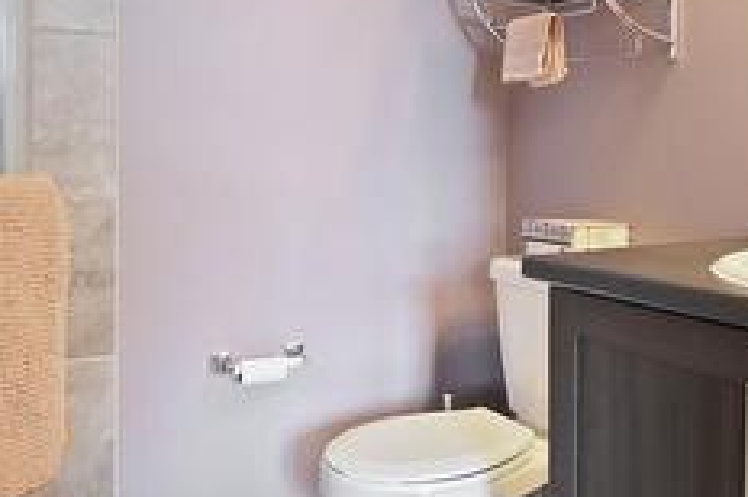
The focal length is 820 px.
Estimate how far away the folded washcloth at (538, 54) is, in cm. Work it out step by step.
Opposite edges: (534, 13), (534, 88)
Physical span ≈ 17.2 cm
Span in the image = 88 - 13 = 75 px
Depth = focal length · physical span / span in the image = 820 · 17.2 / 75 = 188.1 cm
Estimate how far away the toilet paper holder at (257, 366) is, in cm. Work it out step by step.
Opposite edges: (210, 370), (307, 357)
Physical span ≈ 21.7 cm
Span in the image = √((307 - 210)² + (370 - 357)²) = 98 px
Depth = focal length · physical span / span in the image = 820 · 21.7 / 98 = 181.6 cm
